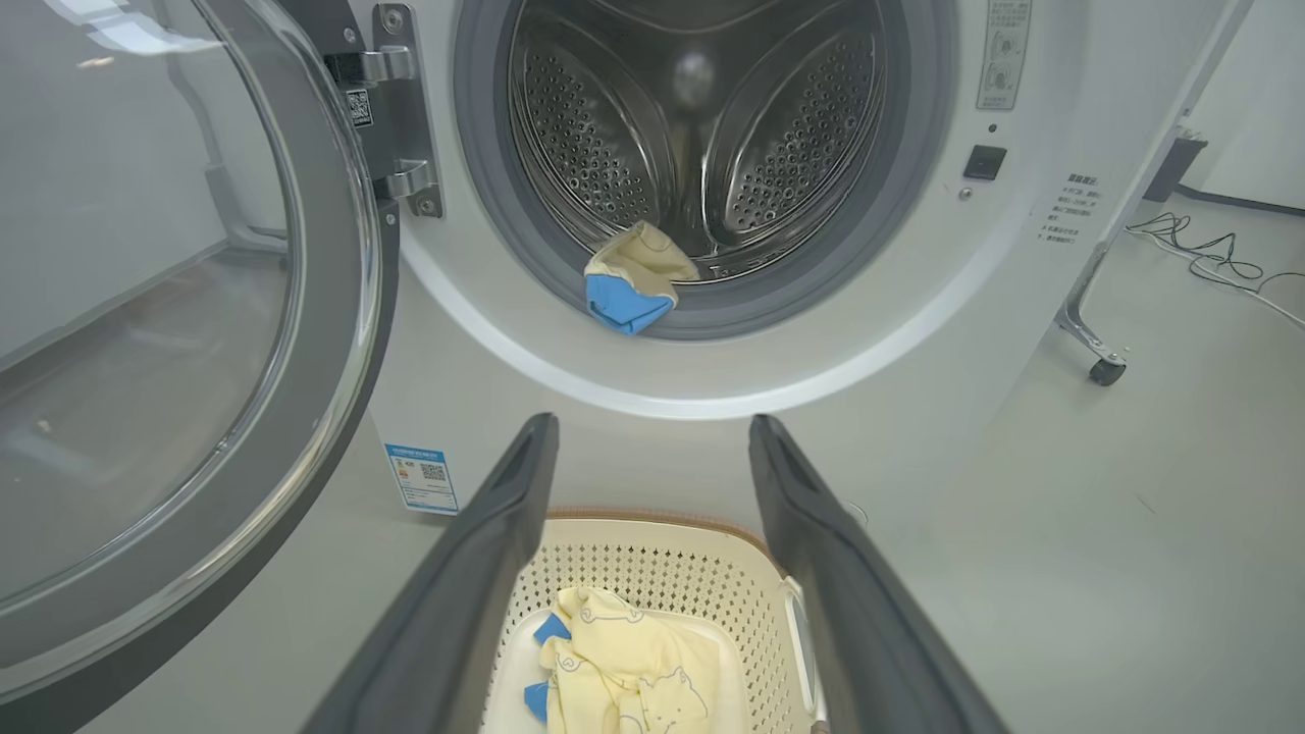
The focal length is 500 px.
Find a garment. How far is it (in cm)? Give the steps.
Position in the image: (637, 280)
Endpoints: (603, 245), (666, 313)
Apparent size = √((666 - 603)² + (313 - 245)²) = 93 px
Real size ≈ 8.0 cm
Distance from the camera = focal length × real size / apparent size = 500 × 8.0 / 93 = 43.0 cm
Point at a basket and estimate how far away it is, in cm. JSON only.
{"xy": [715, 570], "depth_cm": 49.0}
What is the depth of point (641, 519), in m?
0.473
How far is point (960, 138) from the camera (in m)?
0.318
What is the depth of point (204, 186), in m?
0.214
